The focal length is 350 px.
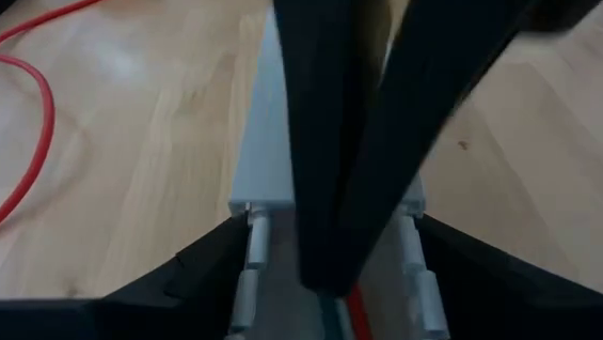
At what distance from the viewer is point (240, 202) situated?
0.327ft

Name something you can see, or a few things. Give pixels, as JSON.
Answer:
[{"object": "cables", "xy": [355, 315]}]

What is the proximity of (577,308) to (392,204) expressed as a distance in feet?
0.10

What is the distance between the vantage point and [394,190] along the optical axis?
63 mm

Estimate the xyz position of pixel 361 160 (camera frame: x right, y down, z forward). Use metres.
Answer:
(0.011, -0.002, 0.063)

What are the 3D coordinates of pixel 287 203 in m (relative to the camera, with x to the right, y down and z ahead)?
(-0.004, 0.009, 0.096)

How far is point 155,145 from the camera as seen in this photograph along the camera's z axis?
6.95 inches

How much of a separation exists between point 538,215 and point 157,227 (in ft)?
0.51

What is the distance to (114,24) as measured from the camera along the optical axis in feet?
0.87

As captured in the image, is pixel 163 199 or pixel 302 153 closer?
pixel 302 153

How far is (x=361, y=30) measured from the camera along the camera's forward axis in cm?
6.4

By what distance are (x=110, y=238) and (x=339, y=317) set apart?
0.325ft

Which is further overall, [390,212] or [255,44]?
[255,44]

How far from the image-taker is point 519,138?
162 mm

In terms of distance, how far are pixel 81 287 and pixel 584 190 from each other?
20.4cm

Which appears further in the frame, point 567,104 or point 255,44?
point 255,44

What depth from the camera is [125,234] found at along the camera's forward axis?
0.14 m

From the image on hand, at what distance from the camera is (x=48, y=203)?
0.16 m
